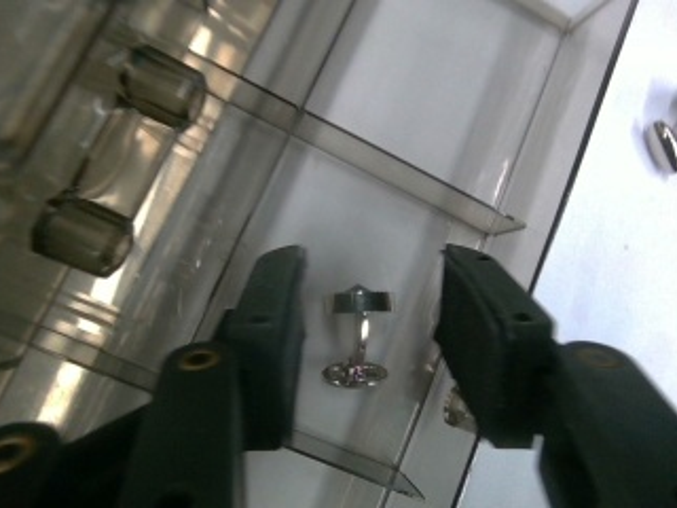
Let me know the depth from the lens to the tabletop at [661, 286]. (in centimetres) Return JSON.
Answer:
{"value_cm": 14.7}
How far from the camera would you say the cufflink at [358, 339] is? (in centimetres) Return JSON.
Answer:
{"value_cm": 12.1}
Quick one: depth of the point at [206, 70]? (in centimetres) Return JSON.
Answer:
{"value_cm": 12.1}
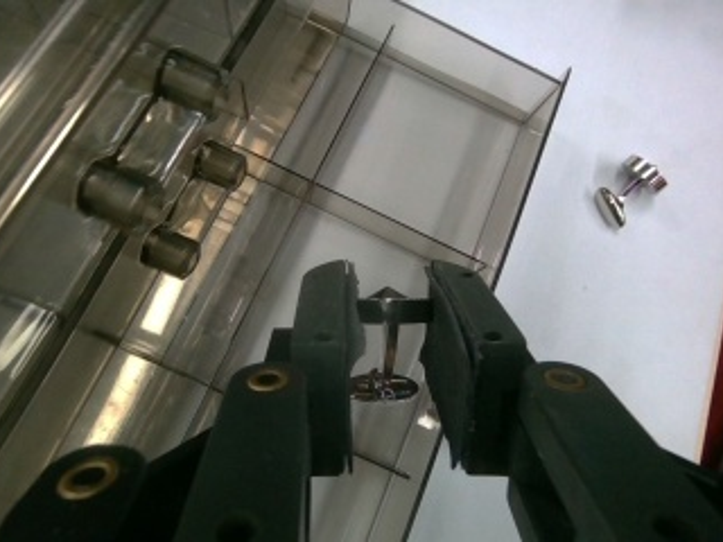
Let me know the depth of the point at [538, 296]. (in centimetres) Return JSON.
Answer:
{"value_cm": 18.6}
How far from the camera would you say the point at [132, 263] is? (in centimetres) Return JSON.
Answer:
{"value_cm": 10.9}
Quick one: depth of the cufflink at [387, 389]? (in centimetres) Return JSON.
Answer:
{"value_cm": 10.7}
